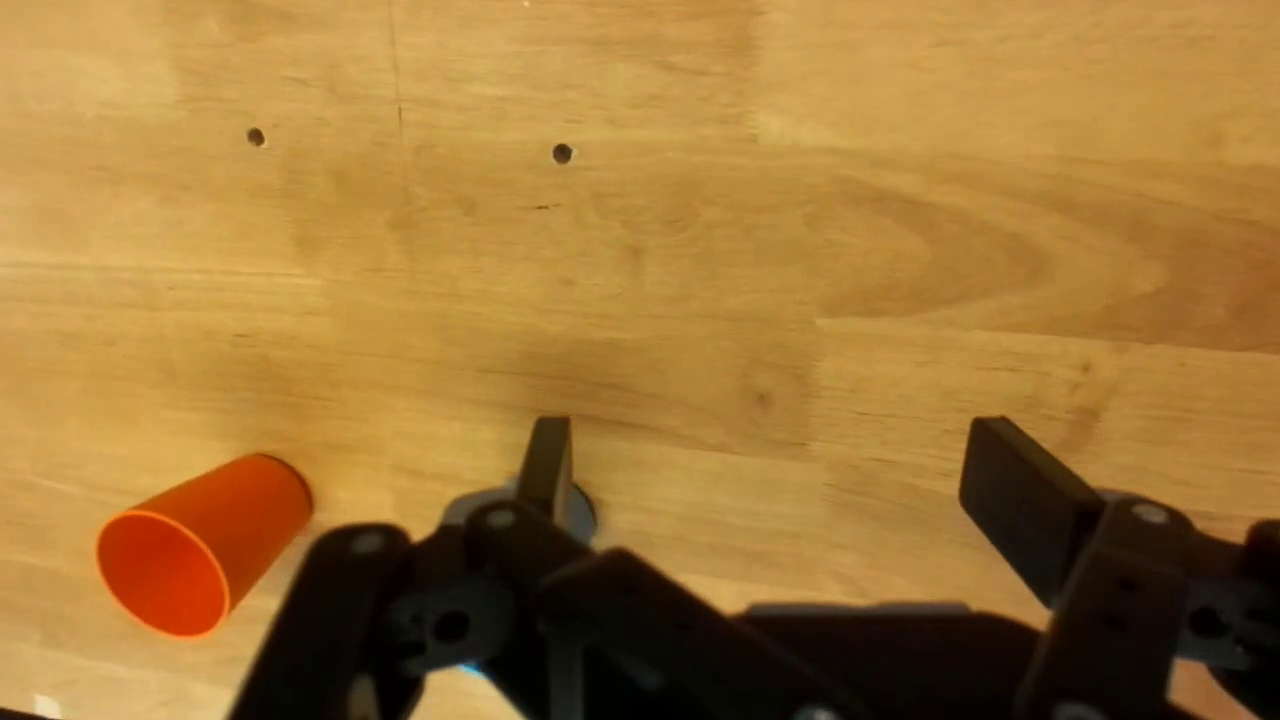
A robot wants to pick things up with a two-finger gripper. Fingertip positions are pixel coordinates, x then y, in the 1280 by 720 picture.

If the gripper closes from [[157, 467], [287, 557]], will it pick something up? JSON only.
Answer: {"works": true}

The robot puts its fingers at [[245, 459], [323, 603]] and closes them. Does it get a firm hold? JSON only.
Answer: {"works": false, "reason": "slips"}

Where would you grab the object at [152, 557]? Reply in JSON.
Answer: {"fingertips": [[146, 481], [260, 606]]}

